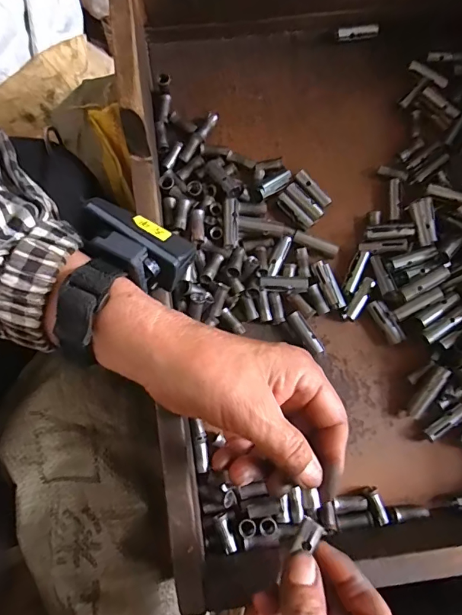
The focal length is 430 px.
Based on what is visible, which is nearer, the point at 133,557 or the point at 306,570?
the point at 306,570

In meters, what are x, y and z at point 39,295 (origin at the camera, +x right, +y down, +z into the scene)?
(-0.104, -0.007, 0.234)

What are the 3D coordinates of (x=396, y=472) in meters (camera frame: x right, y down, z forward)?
(0.125, 0.125, 0.325)

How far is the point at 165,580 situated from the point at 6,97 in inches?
21.70

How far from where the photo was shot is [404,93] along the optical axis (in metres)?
0.38

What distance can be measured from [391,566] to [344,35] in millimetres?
418

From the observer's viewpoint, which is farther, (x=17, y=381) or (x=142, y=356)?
(x=17, y=381)

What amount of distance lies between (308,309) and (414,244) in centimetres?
9.8

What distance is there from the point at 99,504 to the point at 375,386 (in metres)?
0.23

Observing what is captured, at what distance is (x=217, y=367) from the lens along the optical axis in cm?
21.7

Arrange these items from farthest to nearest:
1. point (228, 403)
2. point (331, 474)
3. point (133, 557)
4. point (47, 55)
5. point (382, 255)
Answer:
point (47, 55)
point (382, 255)
point (133, 557)
point (331, 474)
point (228, 403)

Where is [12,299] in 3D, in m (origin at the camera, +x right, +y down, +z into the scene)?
(-0.119, -0.004, 0.234)

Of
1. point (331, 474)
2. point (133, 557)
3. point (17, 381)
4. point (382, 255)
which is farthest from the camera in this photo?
point (17, 381)

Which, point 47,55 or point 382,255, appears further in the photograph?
point 47,55

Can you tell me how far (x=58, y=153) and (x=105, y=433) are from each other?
217 millimetres

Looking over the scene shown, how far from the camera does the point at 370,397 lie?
13.17 inches

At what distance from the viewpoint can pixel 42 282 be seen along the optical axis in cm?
23.3

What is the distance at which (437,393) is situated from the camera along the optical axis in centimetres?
31.8

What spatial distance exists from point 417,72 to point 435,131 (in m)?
0.06

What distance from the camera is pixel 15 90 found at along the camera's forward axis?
528mm

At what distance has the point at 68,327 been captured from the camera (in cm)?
22.8

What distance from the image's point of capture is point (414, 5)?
373mm

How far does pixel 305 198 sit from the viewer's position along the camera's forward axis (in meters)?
0.35
